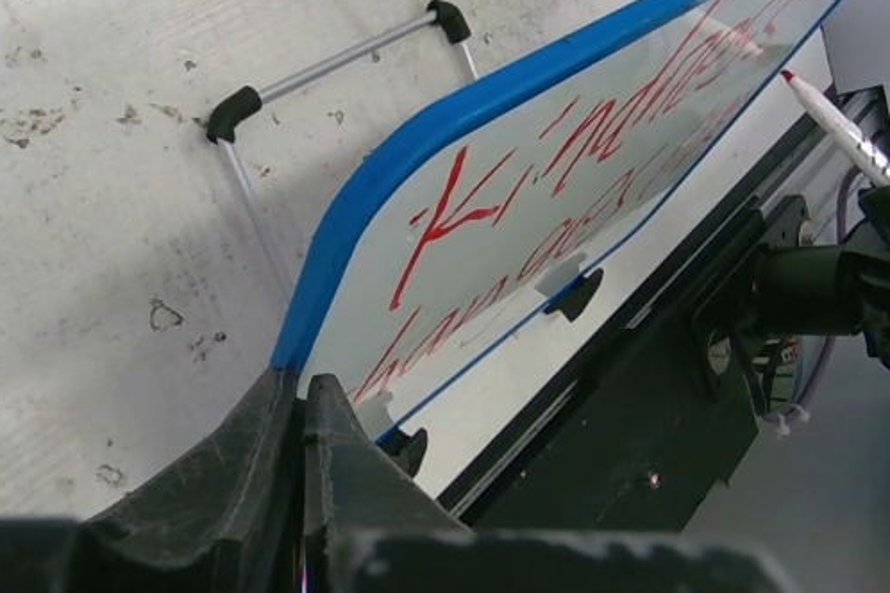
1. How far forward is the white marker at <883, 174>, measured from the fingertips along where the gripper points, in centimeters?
16.3 centimeters
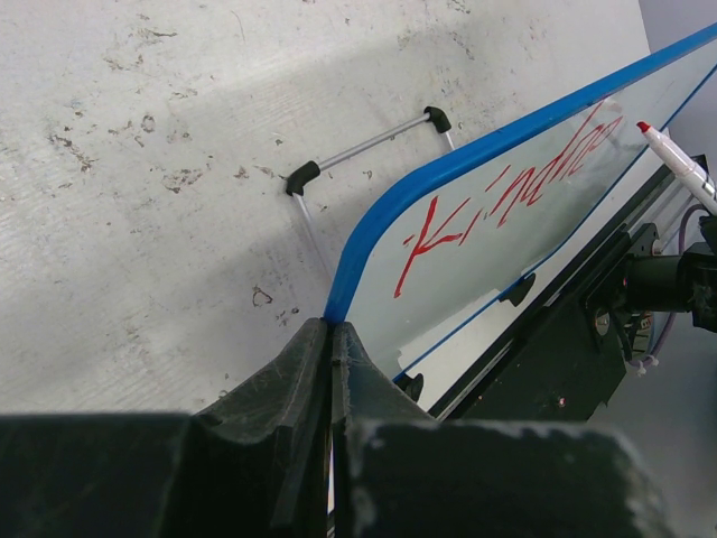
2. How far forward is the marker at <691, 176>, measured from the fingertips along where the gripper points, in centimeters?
9.9 centimeters
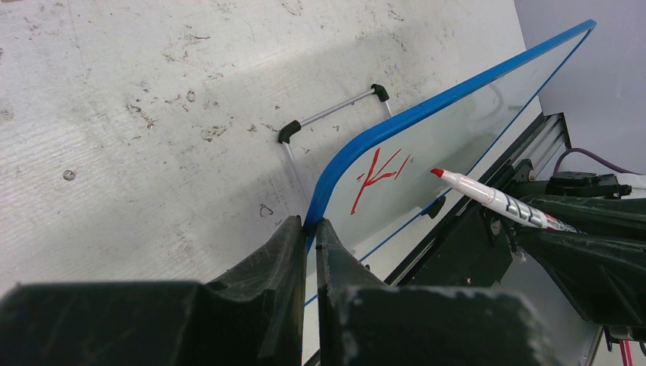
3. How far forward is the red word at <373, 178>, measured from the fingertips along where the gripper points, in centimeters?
2.1 centimeters
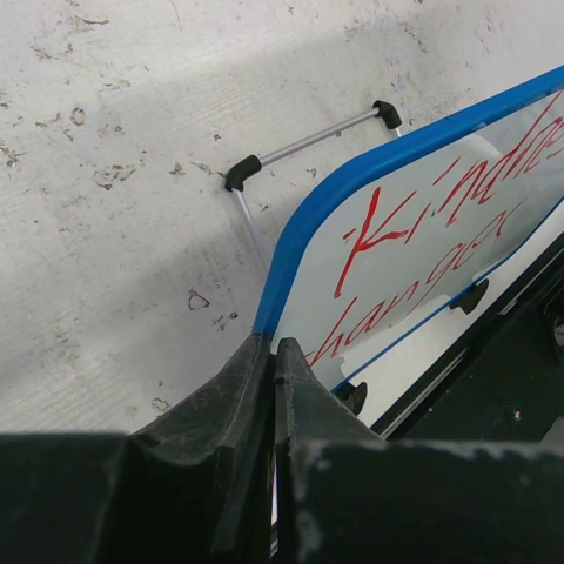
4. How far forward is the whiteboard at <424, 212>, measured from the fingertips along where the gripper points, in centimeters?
4.3 centimeters
